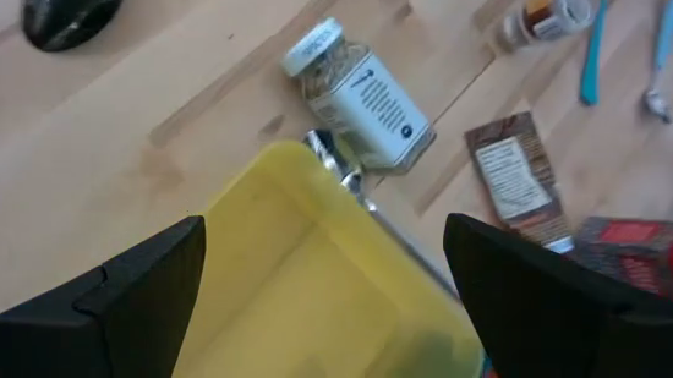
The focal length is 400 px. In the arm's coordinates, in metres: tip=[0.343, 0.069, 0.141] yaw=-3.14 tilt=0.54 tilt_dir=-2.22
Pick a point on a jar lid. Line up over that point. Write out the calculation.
Jar lid: pixel (326, 34)
Where the gripper would land: (223, 209)
Error right in the image ≈ 0.053 m
Error up in the image ≈ 0.106 m
Image right, in the arm's axes = (cos(yaw), sin(yaw)) = (cos(-3.14), sin(-3.14)) = (-1.000, -0.002)
Image up, in the arm's axes = (-sin(yaw), cos(yaw)) = (0.002, -1.000)
Move = error right × image right + error up × image up = 0.053 × (-1.000, -0.002) + 0.106 × (0.002, -1.000) = (-0.053, -0.106) m
New position = tip + move = (0.343, 0.069) + (-0.053, -0.106) = (0.290, -0.037) m
Distance to move = √((-0.053)² + (-0.106)²) = 0.119 m
Lined up already (within 0.02 m)? 0.119 ≥ 0.02, so no
